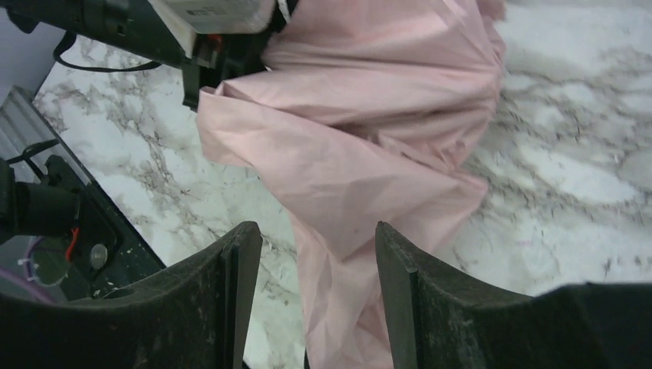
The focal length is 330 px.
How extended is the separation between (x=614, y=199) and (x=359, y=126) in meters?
0.185

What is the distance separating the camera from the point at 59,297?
41.9 centimetres

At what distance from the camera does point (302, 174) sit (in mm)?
167

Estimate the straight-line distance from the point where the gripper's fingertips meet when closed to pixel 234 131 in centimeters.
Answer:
6.8

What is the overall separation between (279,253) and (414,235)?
0.491ft

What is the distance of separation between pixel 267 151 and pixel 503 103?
0.198m

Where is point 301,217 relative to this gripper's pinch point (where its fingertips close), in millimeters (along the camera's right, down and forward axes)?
(-9, -3, 28)

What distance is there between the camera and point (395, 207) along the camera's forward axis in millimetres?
176

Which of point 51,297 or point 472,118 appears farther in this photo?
point 51,297

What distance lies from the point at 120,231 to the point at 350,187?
35.8 cm

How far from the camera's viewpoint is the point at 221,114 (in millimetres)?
172

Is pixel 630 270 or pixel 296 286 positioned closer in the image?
pixel 630 270

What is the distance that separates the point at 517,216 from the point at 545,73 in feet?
0.369

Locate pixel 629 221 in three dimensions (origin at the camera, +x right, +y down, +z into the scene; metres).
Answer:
(0.200, 0.023, 0.219)

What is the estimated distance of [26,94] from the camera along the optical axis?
0.544 meters

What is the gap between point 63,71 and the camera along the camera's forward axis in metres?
0.505

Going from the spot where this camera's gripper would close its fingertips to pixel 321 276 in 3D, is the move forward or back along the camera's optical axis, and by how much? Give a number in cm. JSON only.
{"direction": "forward", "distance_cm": 6.0}

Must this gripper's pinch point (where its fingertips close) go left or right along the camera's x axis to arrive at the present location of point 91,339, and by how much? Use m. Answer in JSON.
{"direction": "left", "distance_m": 0.030}

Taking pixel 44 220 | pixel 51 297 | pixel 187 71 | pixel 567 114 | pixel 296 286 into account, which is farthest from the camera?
pixel 51 297

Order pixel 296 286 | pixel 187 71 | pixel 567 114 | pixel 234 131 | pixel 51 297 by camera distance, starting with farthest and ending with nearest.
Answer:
pixel 51 297 → pixel 296 286 → pixel 567 114 → pixel 187 71 → pixel 234 131

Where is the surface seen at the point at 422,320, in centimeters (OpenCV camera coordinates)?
(2.1, 2.9, 7.3)

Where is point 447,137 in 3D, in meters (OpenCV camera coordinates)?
(0.074, -0.030, 0.208)

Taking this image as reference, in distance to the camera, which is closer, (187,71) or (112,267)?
(187,71)

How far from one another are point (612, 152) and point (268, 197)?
0.276m

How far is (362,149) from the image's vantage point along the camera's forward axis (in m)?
0.168

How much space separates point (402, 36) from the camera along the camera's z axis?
0.177m

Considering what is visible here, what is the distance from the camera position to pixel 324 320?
205mm
